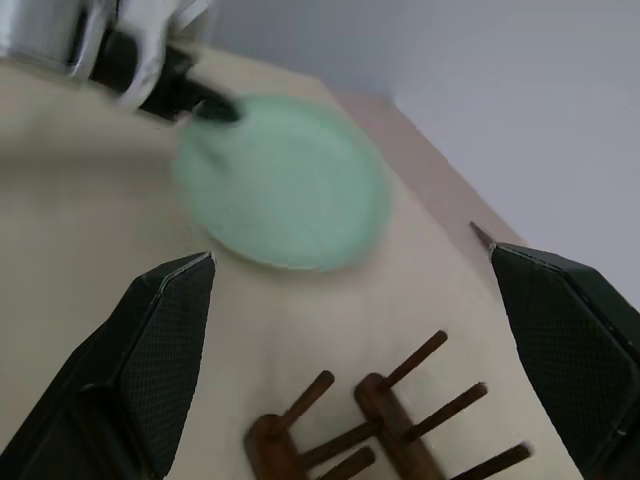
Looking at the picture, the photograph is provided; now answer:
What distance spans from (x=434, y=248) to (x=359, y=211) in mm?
124

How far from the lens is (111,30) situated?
0.743ft

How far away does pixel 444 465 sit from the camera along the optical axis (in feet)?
0.953

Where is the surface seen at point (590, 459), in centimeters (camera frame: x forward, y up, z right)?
(6.7, -3.8, 4.7)

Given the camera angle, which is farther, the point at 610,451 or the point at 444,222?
the point at 444,222

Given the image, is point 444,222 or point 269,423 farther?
point 444,222

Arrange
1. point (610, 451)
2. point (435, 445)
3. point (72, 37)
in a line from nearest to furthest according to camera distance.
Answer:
point (610, 451), point (72, 37), point (435, 445)

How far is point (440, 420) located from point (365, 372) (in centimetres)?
7.4

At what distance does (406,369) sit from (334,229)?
0.154 metres

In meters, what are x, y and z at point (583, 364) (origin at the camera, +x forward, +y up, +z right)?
(0.069, -0.022, 0.047)

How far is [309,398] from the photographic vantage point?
22.3cm

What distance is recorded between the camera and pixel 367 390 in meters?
0.287

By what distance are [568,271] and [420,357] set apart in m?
0.211

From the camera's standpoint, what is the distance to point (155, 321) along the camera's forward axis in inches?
2.69

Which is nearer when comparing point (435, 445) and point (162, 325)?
point (162, 325)

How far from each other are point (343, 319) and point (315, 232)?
0.085 metres

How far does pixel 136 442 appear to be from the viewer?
0.063 m

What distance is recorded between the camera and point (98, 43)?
0.223 metres

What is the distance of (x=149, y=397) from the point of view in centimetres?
6.6

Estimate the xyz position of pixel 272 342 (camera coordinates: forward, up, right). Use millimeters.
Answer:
(301, -78, -32)

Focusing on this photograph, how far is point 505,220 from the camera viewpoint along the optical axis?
618mm

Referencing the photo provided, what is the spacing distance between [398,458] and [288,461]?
0.268 ft

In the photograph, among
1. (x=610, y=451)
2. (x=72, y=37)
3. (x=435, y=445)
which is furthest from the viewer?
(x=435, y=445)
